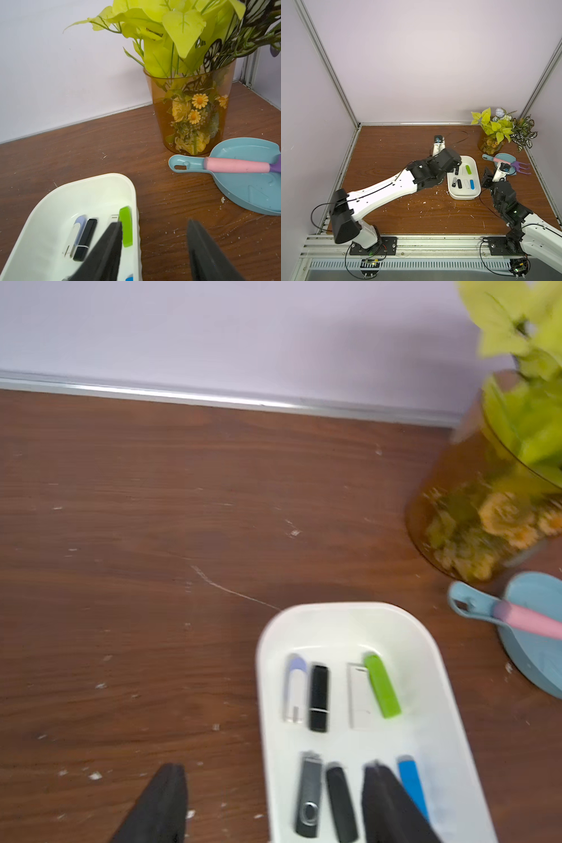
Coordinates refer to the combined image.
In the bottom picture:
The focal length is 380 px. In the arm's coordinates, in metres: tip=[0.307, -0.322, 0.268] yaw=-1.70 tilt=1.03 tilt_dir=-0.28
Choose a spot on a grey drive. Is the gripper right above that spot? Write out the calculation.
Grey drive: pixel (310, 794)
Where the gripper would land: (201, 788)
Offset right in the picture: about 0.089 m
Offset up in the picture: about -0.005 m
Picture right, in the arm's axes = (cos(yaw), sin(yaw)) = (cos(-1.70), sin(-1.70)) = (-0.129, -0.992)
Picture up, in the arm's axes = (-sin(yaw), cos(yaw)) = (0.992, -0.129)
Move = offset right * picture right + offset up * picture up = 0.089 * (-0.129, -0.992) + (-0.005) * (0.992, -0.129) = (-0.016, -0.088) m
New position = tip + move = (0.307, -0.322) + (-0.016, -0.088) = (0.291, -0.410) m
Distance to move = sqrt((-0.016)^2 + (-0.088)^2) = 0.089 m
Lined up (within 0.02 m)? 0.089 >= 0.02, so no
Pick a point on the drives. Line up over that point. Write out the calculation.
Drives: pixel (318, 696)
Where the gripper would land: (201, 788)
Offset right in the picture: about 0.100 m
Offset up in the picture: about 0.067 m
Picture right, in the arm's axes = (cos(yaw), sin(yaw)) = (cos(-1.70), sin(-1.70)) = (-0.129, -0.992)
Picture up, in the arm's axes = (-sin(yaw), cos(yaw)) = (0.992, -0.129)
Move = offset right * picture right + offset up * picture up = 0.100 * (-0.129, -0.992) + 0.067 * (0.992, -0.129) = (0.054, -0.108) m
New position = tip + move = (0.307, -0.322) + (0.054, -0.108) = (0.361, -0.430) m
Distance to move = sqrt(0.054^2 + (-0.108)^2) = 0.121 m
Lined up before the move (within 0.02 m)? 0.121 >= 0.02, so no
